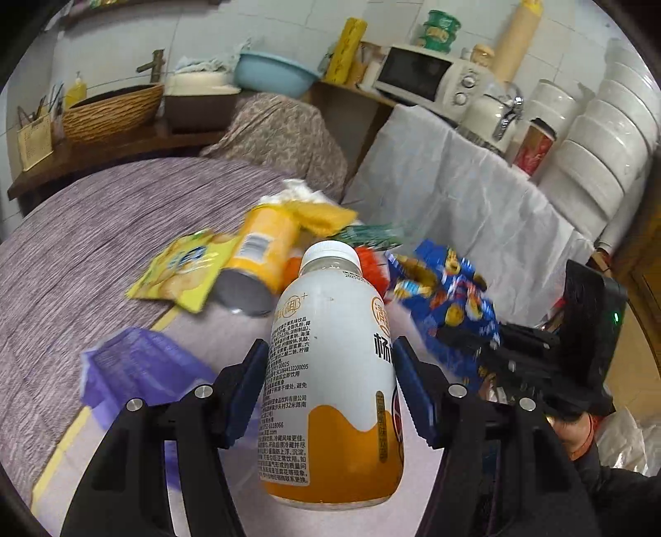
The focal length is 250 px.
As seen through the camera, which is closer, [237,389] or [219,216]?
[237,389]

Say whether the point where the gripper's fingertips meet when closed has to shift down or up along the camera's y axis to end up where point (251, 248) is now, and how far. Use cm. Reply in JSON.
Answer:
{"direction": "up", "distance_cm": 6.0}

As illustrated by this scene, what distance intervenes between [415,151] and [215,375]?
0.756 m

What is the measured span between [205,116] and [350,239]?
0.601m

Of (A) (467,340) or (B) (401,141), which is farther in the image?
(B) (401,141)

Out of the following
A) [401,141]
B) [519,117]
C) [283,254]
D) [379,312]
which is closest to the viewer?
[379,312]

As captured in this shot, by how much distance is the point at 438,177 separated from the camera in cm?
64.1

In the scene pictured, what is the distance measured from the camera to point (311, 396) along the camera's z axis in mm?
79

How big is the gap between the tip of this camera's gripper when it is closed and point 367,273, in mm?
151

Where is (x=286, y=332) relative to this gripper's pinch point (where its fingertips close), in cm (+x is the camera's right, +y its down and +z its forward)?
(-1.9, -1.1, -2.8)

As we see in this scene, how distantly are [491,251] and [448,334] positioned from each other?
506 mm

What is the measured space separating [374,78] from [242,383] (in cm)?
116.0

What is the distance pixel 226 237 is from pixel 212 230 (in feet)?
0.345

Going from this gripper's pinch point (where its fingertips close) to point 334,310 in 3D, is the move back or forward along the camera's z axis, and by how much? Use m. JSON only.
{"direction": "back", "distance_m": 0.028}

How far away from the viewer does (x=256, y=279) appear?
0.688 feet

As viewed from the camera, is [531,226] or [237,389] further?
[531,226]

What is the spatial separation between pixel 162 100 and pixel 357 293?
913 mm

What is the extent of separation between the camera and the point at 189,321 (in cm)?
22.2

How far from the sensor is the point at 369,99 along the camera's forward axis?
0.940 metres

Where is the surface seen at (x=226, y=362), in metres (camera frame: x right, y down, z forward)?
(-0.097, 0.079, 0.209)

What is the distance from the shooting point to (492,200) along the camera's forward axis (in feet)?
1.752

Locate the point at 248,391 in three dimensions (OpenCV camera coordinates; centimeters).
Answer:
(-3.1, 4.3, 8.3)

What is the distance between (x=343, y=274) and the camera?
0.392 feet

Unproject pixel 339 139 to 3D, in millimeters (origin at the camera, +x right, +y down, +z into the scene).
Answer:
(35, -691, 1160)

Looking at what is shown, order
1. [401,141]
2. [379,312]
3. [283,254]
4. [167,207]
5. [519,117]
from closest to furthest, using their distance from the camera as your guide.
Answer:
[379,312]
[283,254]
[167,207]
[519,117]
[401,141]

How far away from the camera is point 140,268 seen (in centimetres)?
23.9

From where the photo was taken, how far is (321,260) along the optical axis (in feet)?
0.462
